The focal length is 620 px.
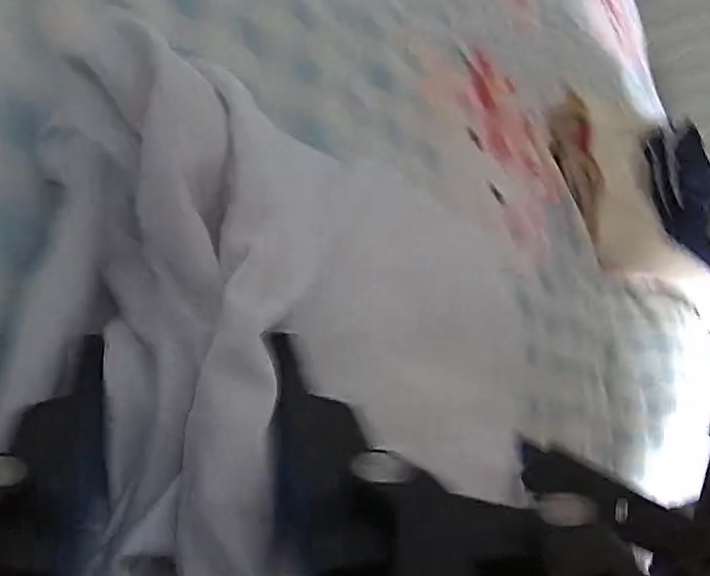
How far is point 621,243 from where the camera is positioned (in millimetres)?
494

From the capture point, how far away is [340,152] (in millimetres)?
241

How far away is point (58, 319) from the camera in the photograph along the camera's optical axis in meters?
0.113

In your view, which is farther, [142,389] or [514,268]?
[514,268]

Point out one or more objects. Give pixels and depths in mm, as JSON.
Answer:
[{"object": "white garment", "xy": [185, 232], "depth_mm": 116}]

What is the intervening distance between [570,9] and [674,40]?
1.352ft

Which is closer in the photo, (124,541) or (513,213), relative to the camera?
(124,541)

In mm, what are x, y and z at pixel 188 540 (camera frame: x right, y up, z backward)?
(-26, -45, -98)

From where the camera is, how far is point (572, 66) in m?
0.671

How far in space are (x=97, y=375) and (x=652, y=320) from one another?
563 mm

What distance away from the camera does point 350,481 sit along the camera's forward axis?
0.087 metres

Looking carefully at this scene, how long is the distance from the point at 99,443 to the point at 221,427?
0.068ft

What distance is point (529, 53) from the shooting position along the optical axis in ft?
1.869

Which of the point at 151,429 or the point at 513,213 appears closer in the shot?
the point at 151,429

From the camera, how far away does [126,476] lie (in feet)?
0.331

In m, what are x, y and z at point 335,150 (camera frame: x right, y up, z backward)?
(-0.007, 0.053, -0.238)

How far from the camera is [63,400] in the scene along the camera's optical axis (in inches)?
3.55

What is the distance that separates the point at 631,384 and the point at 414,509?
0.495 meters
